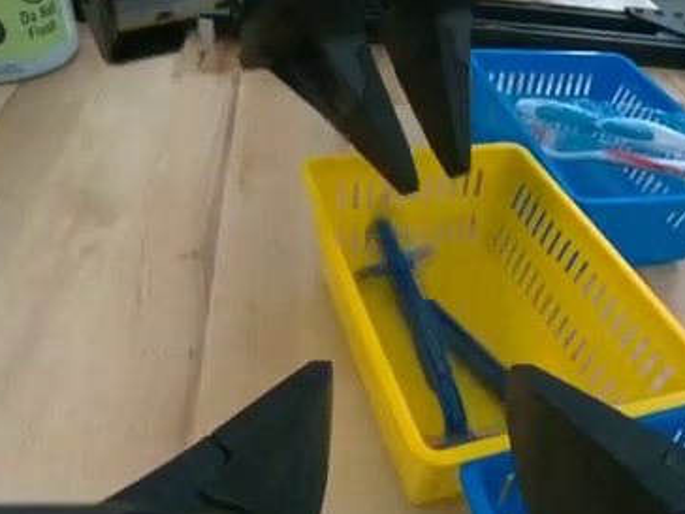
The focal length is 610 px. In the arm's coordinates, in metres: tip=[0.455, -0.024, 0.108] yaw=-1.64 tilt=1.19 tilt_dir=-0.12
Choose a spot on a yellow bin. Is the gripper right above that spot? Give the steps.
Yellow bin: at (524, 270)
Going straight down, the gripper lands: below the picture
Error right in the picture ≈ 0.073 m
Error up in the picture ≈ 0.150 m
Picture right, in the arm's axes = (cos(yaw), sin(yaw)) = (cos(-1.64), sin(-1.64)) = (-0.069, -0.998)
Picture up, in the arm's axes = (-sin(yaw), cos(yaw)) = (0.998, -0.069)
Move = error right * picture right + error up * picture up = 0.073 * (-0.069, -0.998) + 0.150 * (0.998, -0.069) = (0.145, -0.083) m
Target = tip + move = (0.455, -0.024) + (0.145, -0.083) = (0.600, -0.107) m
Distance to move = sqrt(0.145^2 + (-0.083)^2) = 0.167 m
Lined up (within 0.02 m)? 0.167 >= 0.02, so no
